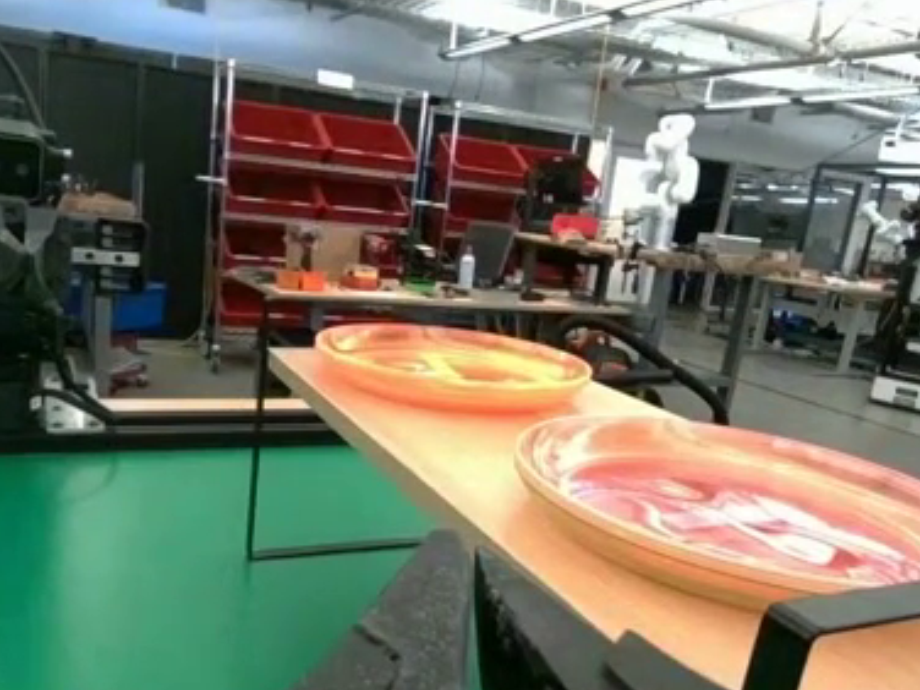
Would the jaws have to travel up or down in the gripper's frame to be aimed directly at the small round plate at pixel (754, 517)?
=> Down.
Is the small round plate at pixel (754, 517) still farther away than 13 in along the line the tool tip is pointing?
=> Nope.
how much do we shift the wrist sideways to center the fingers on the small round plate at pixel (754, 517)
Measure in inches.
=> Right: 4.5 in.
